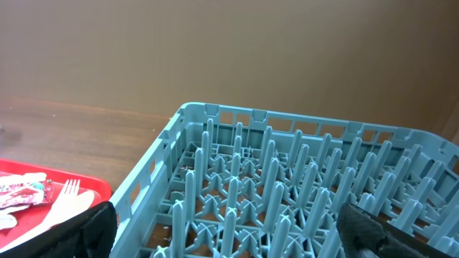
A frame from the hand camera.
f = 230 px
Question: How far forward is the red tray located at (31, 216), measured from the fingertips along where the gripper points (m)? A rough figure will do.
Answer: Roughly 0.15 m

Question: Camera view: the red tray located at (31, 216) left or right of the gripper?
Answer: Left

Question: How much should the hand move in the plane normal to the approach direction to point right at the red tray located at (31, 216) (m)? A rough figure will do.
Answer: 0.26 m left, 0.16 m down

